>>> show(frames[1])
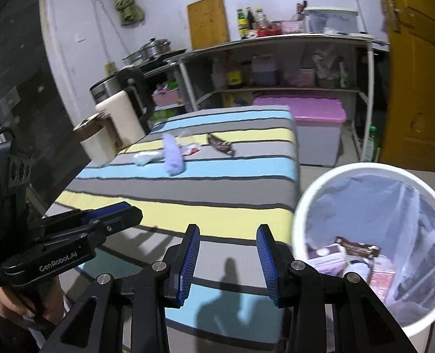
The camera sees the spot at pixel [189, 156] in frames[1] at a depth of 36.6 cm.
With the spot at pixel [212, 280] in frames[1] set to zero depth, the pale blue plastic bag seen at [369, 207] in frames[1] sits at 6.1 cm.
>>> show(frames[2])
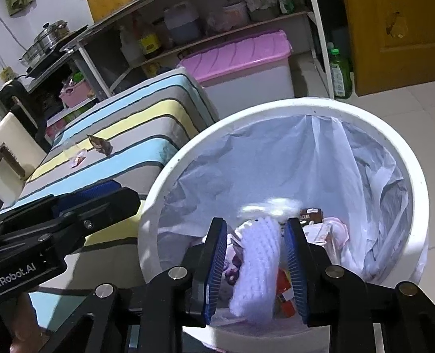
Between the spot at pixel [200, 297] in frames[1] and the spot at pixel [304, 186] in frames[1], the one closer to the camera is the spot at pixel [200, 297] in frames[1].
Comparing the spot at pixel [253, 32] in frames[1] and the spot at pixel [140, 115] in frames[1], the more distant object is the spot at pixel [253, 32] in frames[1].
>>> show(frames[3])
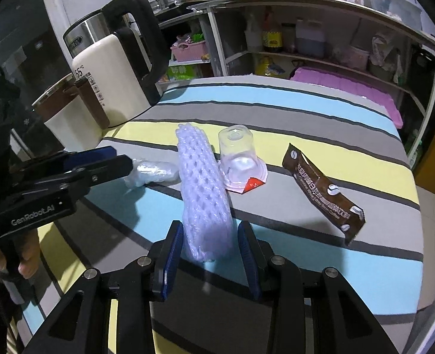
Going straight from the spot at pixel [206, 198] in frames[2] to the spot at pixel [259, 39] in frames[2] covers 95.4 cm.
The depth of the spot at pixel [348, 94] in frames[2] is 98.4 cm.
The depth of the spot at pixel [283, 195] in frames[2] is 30.6 cm.
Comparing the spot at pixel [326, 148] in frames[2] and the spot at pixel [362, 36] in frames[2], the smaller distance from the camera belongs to the spot at pixel [326, 148] in frames[2].
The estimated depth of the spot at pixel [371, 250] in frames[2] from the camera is 22.9 cm.
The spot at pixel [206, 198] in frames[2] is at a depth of 29.3 cm.
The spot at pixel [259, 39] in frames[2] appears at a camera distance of 97.4 cm.
